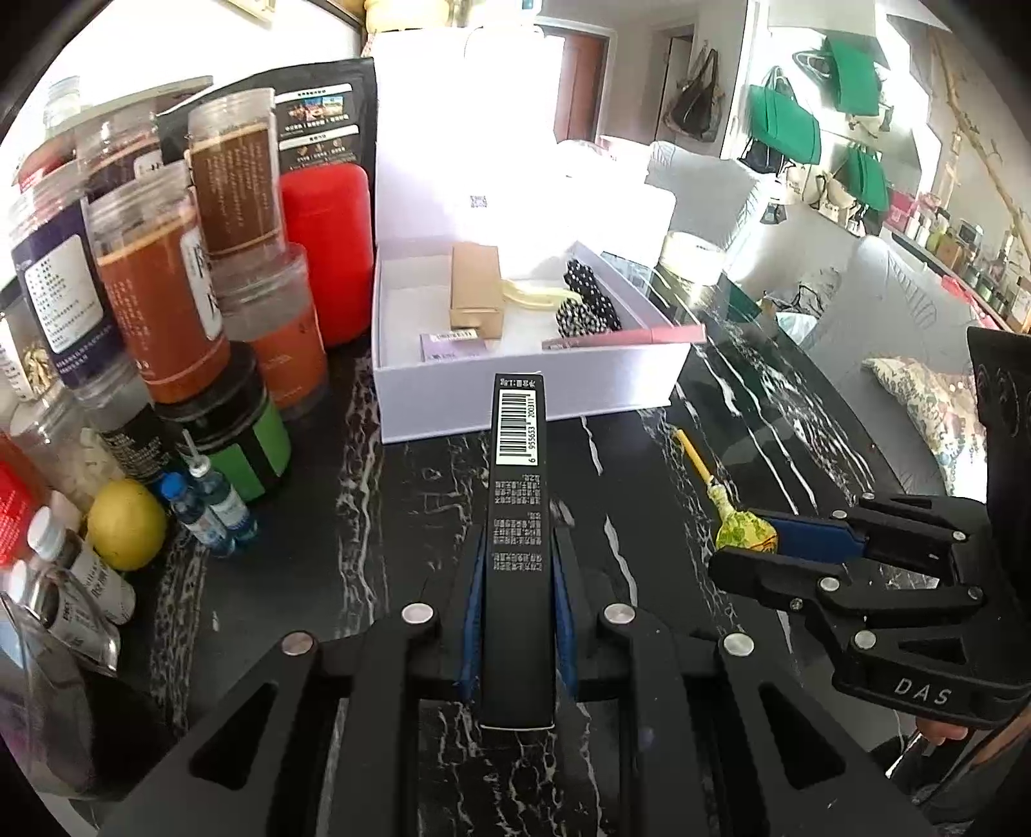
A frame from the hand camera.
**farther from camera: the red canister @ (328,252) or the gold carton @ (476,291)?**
the gold carton

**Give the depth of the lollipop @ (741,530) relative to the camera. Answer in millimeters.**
133 mm

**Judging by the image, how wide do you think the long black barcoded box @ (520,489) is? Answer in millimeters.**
17 mm

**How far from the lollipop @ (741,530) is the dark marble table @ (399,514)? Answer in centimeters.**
17.6 cm

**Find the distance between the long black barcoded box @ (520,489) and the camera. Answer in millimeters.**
116 mm

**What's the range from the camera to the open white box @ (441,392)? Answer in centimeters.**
23.6 cm

